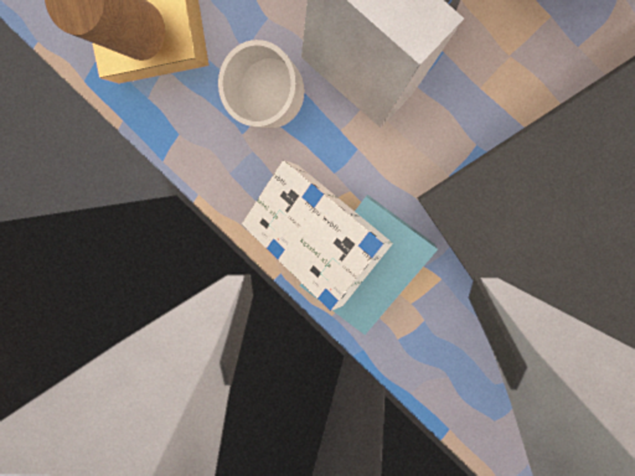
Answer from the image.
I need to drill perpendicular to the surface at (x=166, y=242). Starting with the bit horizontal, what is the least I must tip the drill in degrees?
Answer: 0 degrees
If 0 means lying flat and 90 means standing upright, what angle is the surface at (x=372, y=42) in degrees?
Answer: 63 degrees
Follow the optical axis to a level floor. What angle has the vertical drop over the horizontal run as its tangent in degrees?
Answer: 74 degrees
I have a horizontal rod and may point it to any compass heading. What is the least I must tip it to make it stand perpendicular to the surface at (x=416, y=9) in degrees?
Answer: 63 degrees
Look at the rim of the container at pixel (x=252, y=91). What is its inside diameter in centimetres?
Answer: 4.8 cm
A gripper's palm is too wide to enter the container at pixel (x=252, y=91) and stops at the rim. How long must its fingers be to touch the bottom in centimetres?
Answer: 2.7 cm
